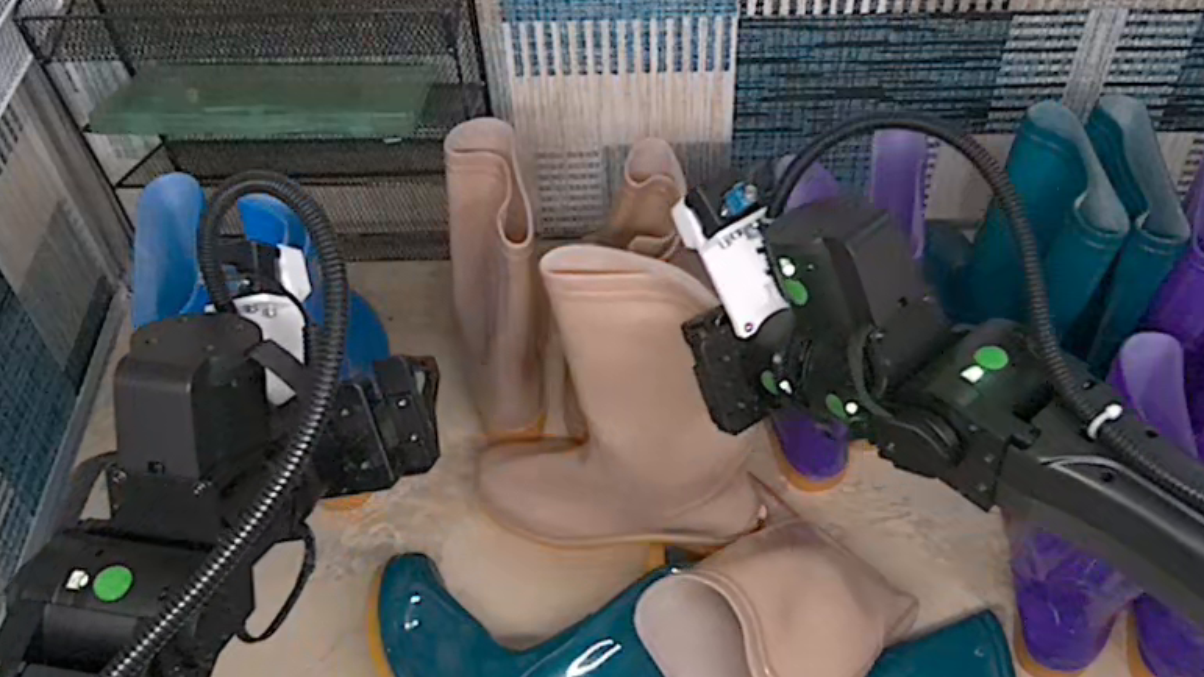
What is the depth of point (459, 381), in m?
1.10
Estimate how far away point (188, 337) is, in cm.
53.4
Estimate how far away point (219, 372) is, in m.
0.52
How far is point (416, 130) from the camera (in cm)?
96.3
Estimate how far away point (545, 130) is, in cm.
116.4
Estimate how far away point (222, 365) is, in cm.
51.7
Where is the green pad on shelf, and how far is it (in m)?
(150, 100), 0.997 m
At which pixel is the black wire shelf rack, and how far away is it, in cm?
(344, 61), 111.2 cm
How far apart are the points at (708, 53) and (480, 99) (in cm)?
21.6
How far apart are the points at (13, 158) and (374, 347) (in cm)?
35.9
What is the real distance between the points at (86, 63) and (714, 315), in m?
0.72
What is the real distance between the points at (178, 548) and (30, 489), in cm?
67.0
